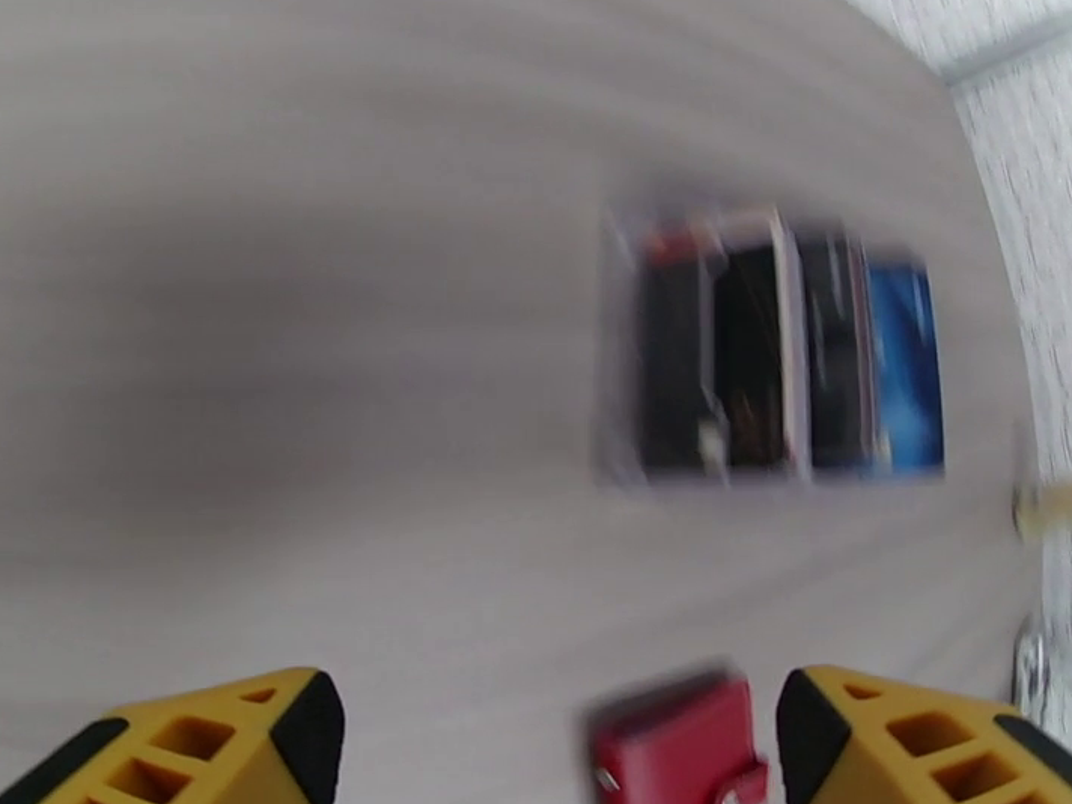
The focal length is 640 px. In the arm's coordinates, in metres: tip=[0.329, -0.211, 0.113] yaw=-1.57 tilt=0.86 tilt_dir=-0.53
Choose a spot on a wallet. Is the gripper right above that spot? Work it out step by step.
Wallet: at (679, 774)
Spot straight below the gripper: (367, 645)
Gap right in the picture ≈ 0.114 m
Gap up in the picture ≈ -0.058 m
Picture right, in the arm's axes = (cos(yaw), sin(yaw)) = (cos(-1.57), sin(-1.57)) = (0.001, -1.000)
Picture up, in the arm's axes = (-sin(yaw), cos(yaw)) = (1.000, 0.001)
Move = gap right × picture right + gap up × picture up = 0.114 × (0.001, -1.000) + (-0.058) × (1.000, 0.001) = (-0.058, -0.114) m
New position = tip + move = (0.329, -0.211) + (-0.058, -0.114) = (0.271, -0.325) m
Length of the move = √((-0.058)² + (-0.114)²) = 0.128 m
Lined up (within 0.02 m)? 0.128 ≥ 0.02, so no
